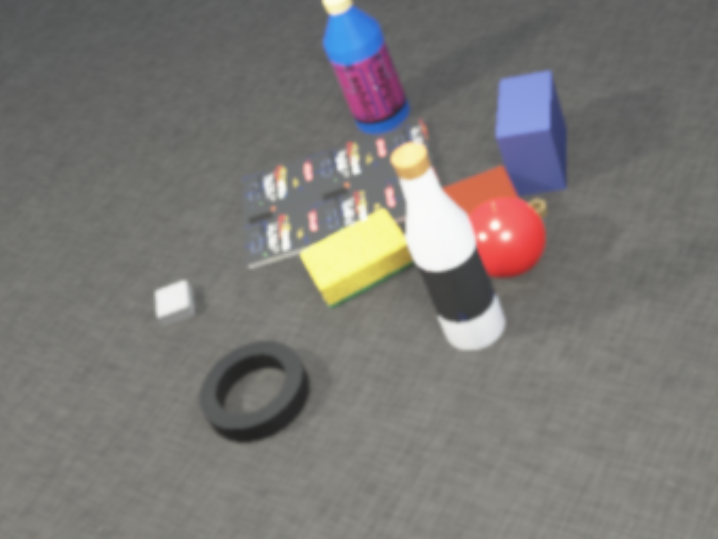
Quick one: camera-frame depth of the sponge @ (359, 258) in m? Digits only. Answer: 1.28
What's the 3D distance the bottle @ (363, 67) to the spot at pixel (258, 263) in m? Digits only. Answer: 0.26
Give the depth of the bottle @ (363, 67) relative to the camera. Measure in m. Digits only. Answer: 1.41
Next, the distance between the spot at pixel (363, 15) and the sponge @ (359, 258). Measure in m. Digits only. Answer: 0.31
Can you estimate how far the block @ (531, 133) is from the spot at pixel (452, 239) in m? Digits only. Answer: 0.22
